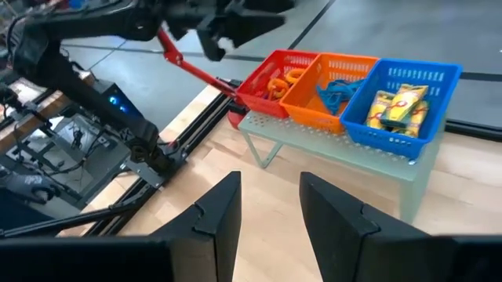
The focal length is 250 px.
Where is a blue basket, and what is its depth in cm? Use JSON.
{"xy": [393, 71], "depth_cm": 41.8}
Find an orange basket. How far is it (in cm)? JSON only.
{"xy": [333, 66], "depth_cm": 49.3}
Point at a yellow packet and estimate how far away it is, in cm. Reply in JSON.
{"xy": [382, 100], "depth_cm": 40.3}
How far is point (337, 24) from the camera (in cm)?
265.7
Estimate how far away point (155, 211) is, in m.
0.660
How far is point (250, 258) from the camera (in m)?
0.492
